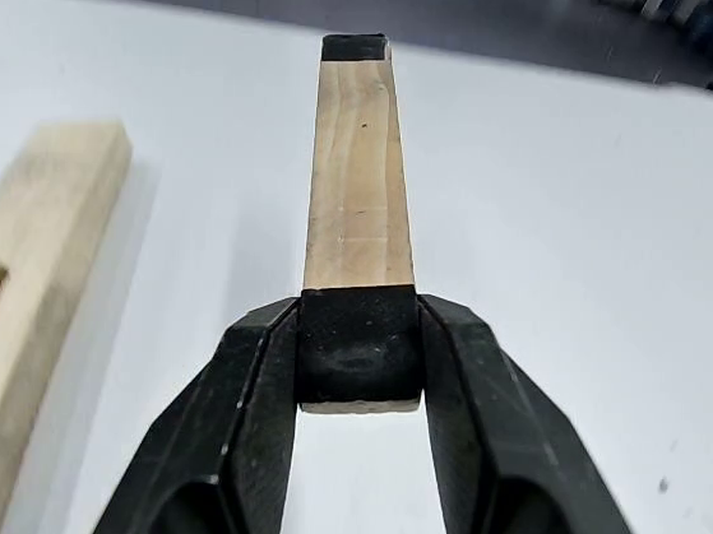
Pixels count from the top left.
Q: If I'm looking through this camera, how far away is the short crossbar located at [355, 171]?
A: 12.1 centimeters
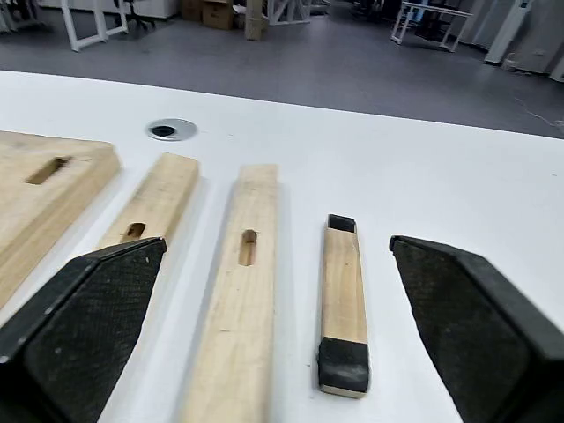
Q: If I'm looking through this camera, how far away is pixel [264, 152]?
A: 30.7 centimeters
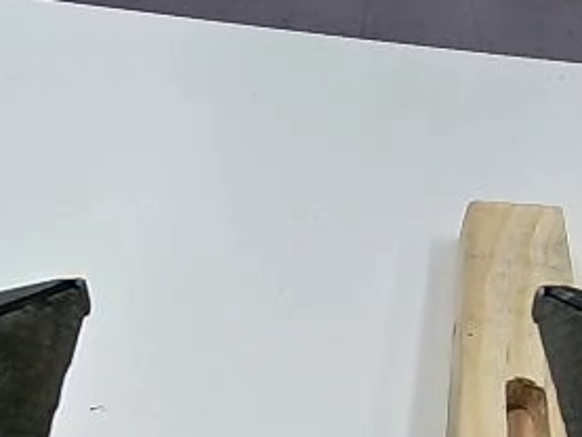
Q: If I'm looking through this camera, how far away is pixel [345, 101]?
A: 35.9 centimeters
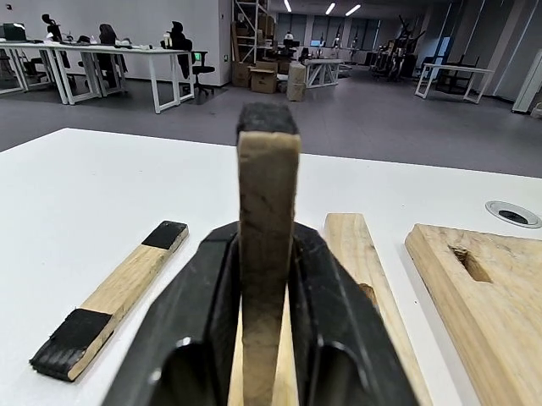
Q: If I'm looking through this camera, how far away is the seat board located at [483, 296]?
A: 16.9 centimeters
